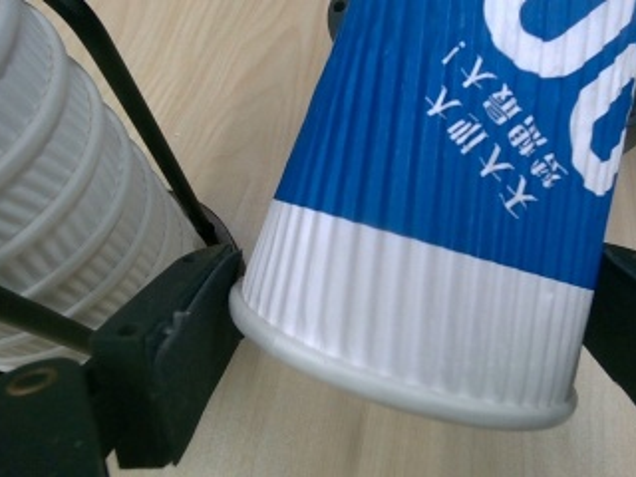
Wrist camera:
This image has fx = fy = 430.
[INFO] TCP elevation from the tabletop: 8.3 centimeters
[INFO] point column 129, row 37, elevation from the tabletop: 0.0 centimeters
